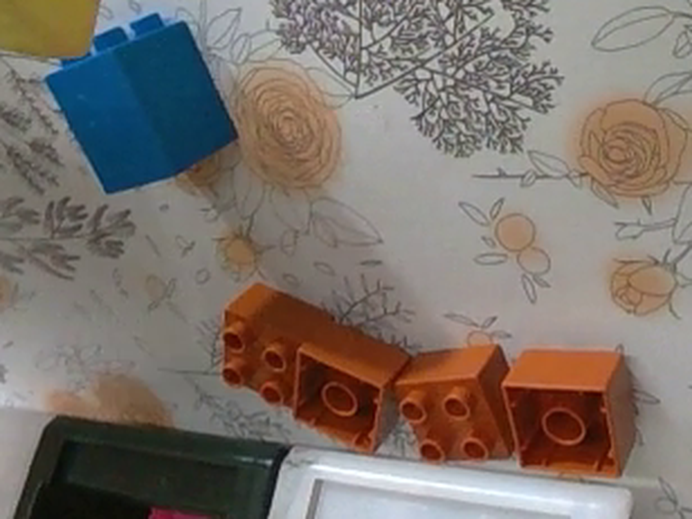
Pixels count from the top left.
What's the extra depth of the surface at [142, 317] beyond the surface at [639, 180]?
13.2 centimeters
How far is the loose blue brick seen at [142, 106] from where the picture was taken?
26.2 centimeters
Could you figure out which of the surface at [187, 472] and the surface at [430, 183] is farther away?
the surface at [187, 472]
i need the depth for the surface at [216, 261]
31.8 centimeters
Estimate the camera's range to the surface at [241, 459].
31.1 centimeters
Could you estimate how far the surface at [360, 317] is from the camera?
29.5 centimeters
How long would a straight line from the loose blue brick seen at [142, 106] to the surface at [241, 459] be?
12.6 centimeters
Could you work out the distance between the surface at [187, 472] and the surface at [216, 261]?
7.9 centimeters
